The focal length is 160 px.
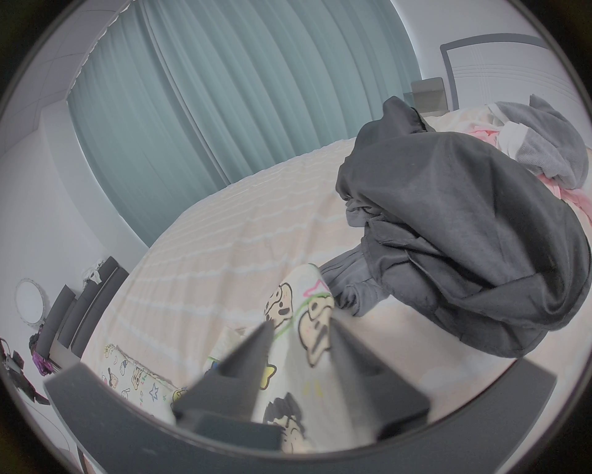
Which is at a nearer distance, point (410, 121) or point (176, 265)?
point (410, 121)

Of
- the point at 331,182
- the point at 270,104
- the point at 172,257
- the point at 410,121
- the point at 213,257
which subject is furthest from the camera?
the point at 270,104

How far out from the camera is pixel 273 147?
1.063 m

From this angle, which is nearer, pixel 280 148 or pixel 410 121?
pixel 410 121

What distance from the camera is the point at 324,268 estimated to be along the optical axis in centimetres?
16.3

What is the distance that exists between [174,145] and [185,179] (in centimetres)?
31.7

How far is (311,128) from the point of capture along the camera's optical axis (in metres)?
0.978

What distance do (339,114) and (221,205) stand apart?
96.8 centimetres

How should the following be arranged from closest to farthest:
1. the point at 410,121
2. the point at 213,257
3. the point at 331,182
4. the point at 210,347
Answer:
1. the point at 210,347
2. the point at 410,121
3. the point at 213,257
4. the point at 331,182

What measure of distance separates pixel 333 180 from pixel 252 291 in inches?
11.82

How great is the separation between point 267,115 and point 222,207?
776 millimetres

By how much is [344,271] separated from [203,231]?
496 millimetres

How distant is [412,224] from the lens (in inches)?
4.83

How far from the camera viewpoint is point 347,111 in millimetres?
896

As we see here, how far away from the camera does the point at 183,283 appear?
0.283 m

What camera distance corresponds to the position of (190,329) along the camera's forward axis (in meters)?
0.181

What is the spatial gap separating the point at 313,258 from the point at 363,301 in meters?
0.092

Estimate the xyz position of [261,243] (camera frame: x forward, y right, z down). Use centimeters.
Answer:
(27.6, -6.0, 1.2)

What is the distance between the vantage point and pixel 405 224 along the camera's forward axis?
0.459ft

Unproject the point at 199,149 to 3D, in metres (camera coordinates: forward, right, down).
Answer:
(1.039, -0.760, -0.683)

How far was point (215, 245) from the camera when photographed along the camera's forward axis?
355mm

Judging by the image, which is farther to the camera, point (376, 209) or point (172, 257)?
point (172, 257)

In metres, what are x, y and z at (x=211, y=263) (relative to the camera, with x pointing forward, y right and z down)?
(0.299, -0.170, 0.053)
